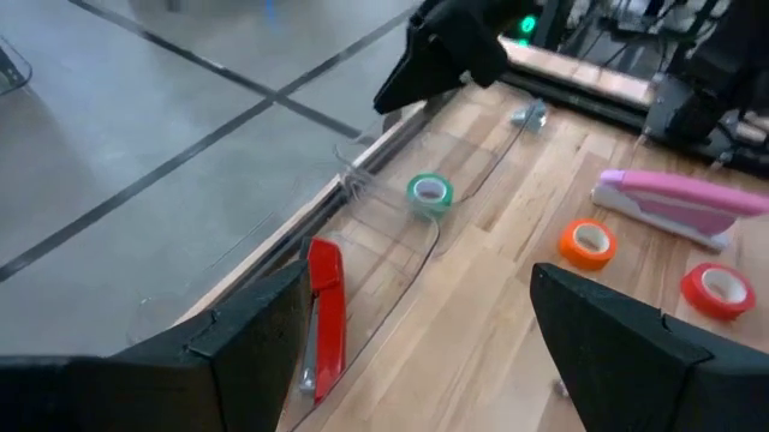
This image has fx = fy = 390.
Input: Is the green tape roll found to the left or right of the white inner core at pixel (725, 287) in this wrist-cam image?
Output: Left.
Input: Is the green tape roll narrow enough for a parallel gripper with a 4 centimeters stroke?
Output: No.
Input: To drag the white inner core across to the green tape roll, does it go up or down in the image?
Output: Up.
